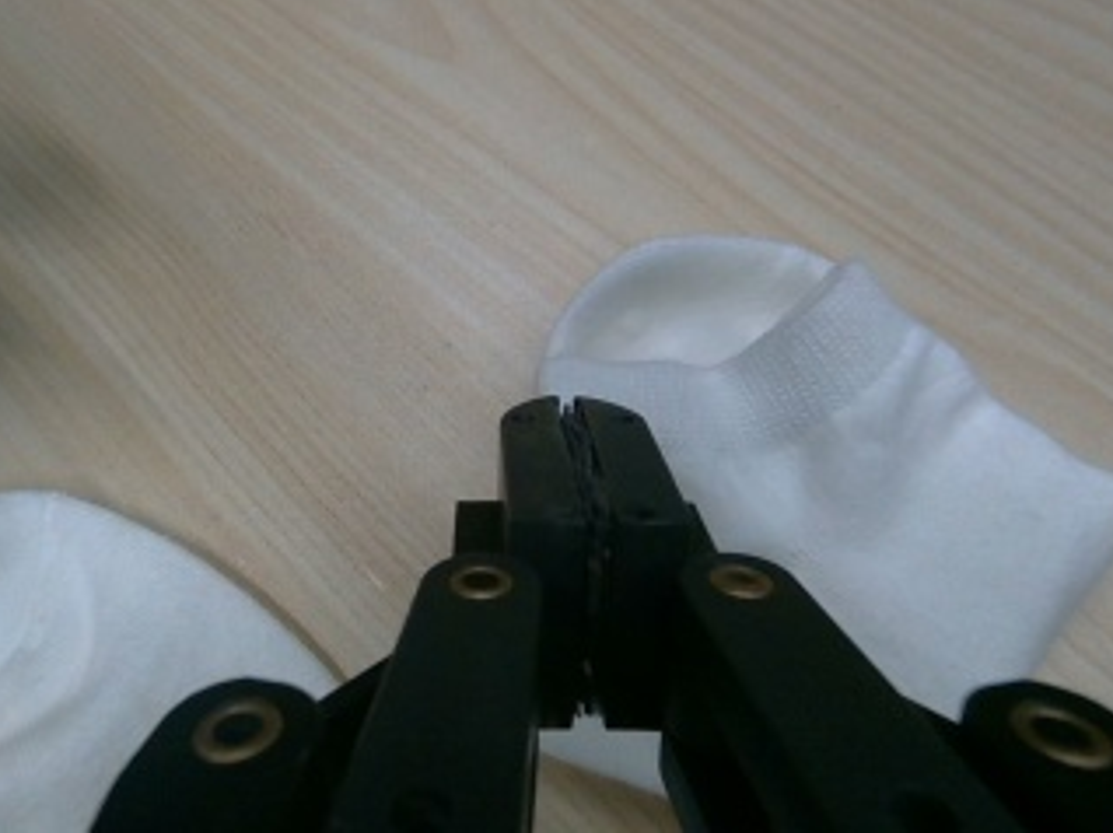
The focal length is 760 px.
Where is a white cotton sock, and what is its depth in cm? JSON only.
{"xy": [862, 474], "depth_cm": 12.4}
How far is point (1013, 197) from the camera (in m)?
0.17
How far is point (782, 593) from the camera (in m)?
0.07
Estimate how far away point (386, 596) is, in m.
0.13
